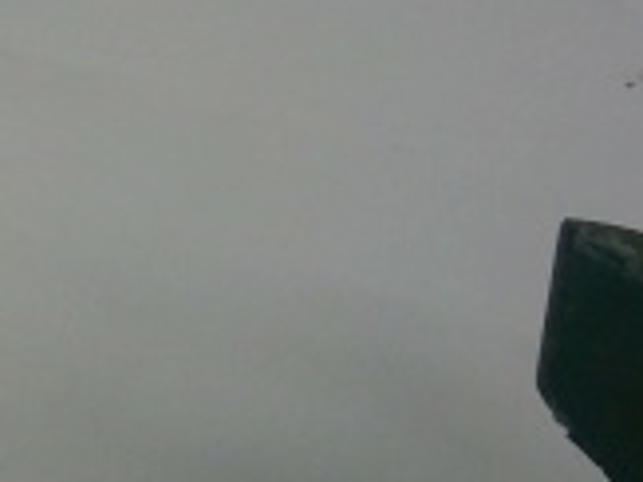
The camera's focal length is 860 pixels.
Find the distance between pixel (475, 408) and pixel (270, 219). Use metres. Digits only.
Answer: 0.059
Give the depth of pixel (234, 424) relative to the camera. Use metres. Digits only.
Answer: 0.163
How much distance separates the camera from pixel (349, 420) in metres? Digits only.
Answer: 0.164
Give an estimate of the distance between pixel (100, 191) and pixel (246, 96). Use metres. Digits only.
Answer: 0.045
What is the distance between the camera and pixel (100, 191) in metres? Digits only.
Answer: 0.198
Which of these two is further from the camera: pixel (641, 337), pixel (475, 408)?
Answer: pixel (475, 408)
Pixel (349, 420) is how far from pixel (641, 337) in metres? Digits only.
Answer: 0.083
